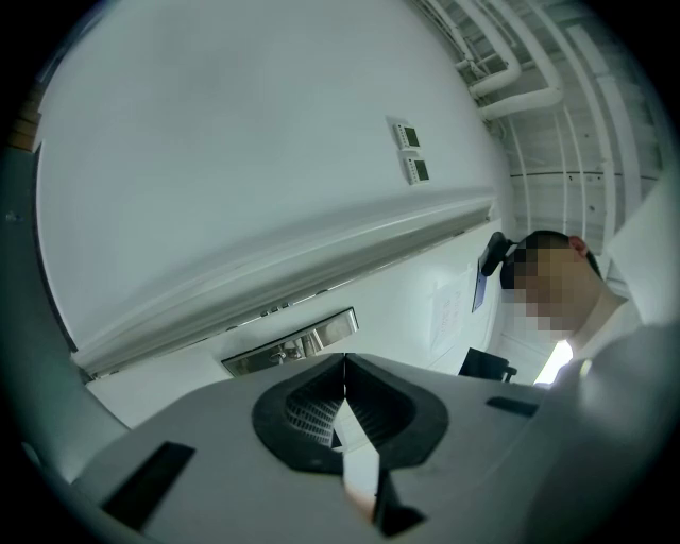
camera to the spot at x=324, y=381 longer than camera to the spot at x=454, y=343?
No
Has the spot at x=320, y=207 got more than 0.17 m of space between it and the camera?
Yes
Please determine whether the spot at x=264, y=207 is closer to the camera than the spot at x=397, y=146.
Yes
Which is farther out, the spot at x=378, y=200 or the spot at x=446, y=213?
The spot at x=446, y=213
